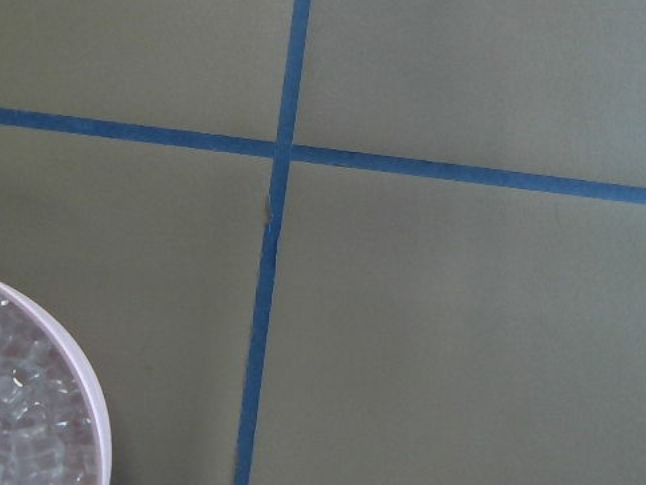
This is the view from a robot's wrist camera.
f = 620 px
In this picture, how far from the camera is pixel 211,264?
37 centimeters
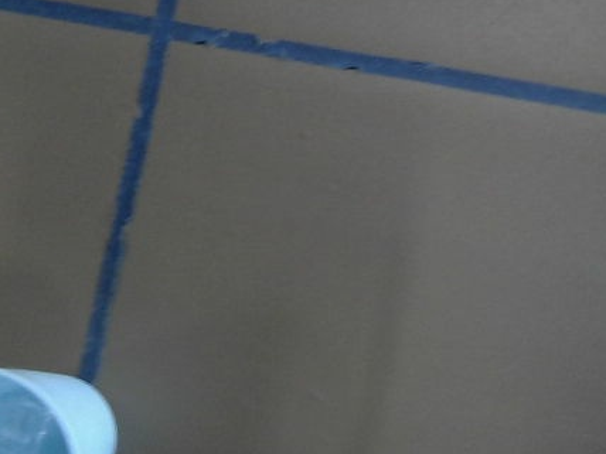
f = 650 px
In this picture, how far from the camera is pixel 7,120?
32 centimeters
